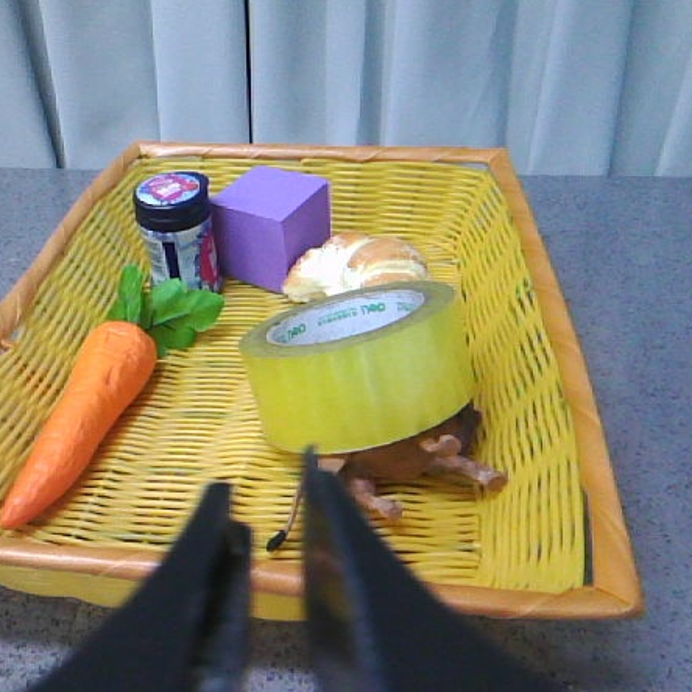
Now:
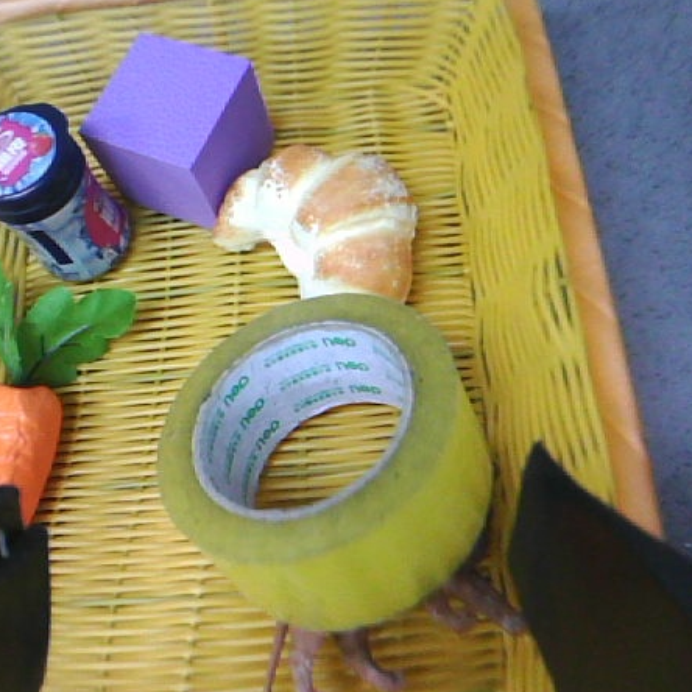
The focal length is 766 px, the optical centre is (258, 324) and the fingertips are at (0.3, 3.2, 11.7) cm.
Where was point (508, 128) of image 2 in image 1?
[496, 241]
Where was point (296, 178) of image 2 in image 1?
[350, 243]
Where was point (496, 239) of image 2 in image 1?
[485, 301]
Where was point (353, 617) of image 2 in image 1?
[368, 429]
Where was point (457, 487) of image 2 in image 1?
[448, 345]
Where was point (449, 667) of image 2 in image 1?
[435, 528]
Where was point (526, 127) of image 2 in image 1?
[507, 232]
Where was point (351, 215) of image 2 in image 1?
[387, 260]
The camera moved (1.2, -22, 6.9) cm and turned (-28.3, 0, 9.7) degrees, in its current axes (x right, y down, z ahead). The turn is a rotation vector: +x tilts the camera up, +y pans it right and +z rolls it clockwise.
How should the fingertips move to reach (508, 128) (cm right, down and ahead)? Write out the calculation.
Match in image 1: (496, 241)
Lens distortion: small
Without the rotation = (496, 241) rotated by (28.3, 0, -9.7) degrees = (490, -254)
Parallax in y = -254 - 128 = -382 px
Pixels from centre = -254 - 324 = -578 px
Depth = (focal length * move down - pixels from centre * move ahead) / parallax = (766 * (-22) - (-578) * 6.9) / (-382) = (-16852 - (-3988.2)) / (-382) = -12863.8 / (-382) = 33.7 cm
Right of the camera = (x - centre x) * depth / focal length = (508 - 258) * 33.7 / 766 = 11.0 cm
Down from the camera = (y - centre y) * depth / focal length = (128 - 324) * 33.7 / 766 = -8.6 cm
From the fingertips = (right, down, depth) - fingertips = (11.0, -8.6, 33.7) - (0.3, 3.2, 11.7) = (10.7, -11.8, 22.0) cm
If I closed now, would that point be between the fingertips? no
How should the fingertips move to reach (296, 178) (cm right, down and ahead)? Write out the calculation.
Match in image 1: (350, 243)
Lens distortion: small
Without the rotation = (350, 243) rotated by (28.3, 0, -9.7) degrees = (314, -217)
Parallax in y = -217 - 178 = -395 px
Pixels from centre = -217 - 324 = -541 px
Depth = (focal length * move down - pixels from centre * move ahead) / parallax = (766 * (-22) - (-541) * 6.9) / (-395) = (-16852 - (-3732.9)) / (-395) = -13119.1 / (-395) = 33.2 cm
Right of the camera = (x - centre x) * depth / focal length = (296 - 258) * 33.2 / 766 = 1.6 cm
Down from the camera = (y - centre y) * depth / focal length = (178 - 324) * 33.2 / 766 = -6.3 cm
From the fingertips = (right, down, depth) - fingertips = (1.6, -6.3, 33.2) - (0.3, 3.2, 11.7) = (1.3, -9.5, 21.5) cm
If I closed now, would that point be between the fingertips? no
